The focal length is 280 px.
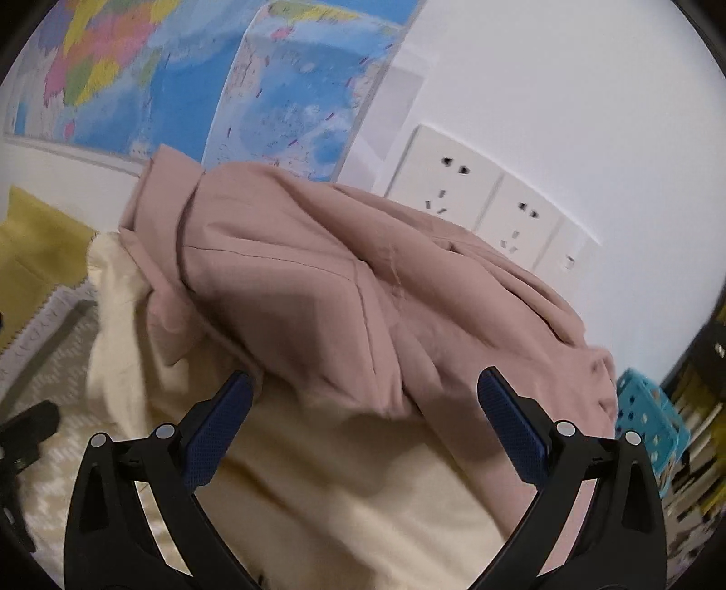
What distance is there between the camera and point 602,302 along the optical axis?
228 millimetres

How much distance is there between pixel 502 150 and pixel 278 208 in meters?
0.163

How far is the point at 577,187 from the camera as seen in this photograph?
0.581 ft

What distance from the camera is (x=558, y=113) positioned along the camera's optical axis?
0.184 metres

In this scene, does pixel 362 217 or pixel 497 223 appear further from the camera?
pixel 497 223

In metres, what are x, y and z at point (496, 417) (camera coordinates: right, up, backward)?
(0.049, -0.044, -0.090)

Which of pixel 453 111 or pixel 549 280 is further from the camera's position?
pixel 549 280

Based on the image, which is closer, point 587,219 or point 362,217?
point 362,217

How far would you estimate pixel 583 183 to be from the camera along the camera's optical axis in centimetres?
17.6

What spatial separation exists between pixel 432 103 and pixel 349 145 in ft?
0.219

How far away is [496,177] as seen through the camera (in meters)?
0.177

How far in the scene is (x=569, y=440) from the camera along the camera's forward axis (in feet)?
0.183

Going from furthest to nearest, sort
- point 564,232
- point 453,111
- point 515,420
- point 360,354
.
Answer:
point 564,232, point 453,111, point 360,354, point 515,420

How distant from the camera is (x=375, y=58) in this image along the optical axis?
0.141 metres

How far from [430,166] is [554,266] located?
0.143 meters

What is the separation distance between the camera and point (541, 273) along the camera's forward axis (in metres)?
0.213

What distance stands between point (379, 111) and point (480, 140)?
0.246ft

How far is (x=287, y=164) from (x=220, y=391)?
164 mm

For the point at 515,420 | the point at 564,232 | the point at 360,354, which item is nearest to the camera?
the point at 515,420

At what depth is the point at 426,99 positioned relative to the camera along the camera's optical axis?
0.155m

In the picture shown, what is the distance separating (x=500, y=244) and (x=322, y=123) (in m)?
0.162

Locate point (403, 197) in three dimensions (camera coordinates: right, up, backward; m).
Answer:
(0.028, 0.073, -0.191)

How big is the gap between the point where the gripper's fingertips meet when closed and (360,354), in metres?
0.020

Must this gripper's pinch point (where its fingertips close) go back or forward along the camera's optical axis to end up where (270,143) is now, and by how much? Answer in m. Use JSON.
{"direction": "forward", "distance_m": 0.047}

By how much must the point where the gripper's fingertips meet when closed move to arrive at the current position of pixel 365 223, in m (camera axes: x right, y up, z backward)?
(-0.001, 0.073, -0.003)

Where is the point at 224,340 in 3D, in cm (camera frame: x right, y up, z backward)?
(-7.0, -2.1, -12.9)

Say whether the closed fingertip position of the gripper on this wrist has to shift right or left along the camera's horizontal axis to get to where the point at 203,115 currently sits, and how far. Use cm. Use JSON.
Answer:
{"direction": "left", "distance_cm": 12.9}
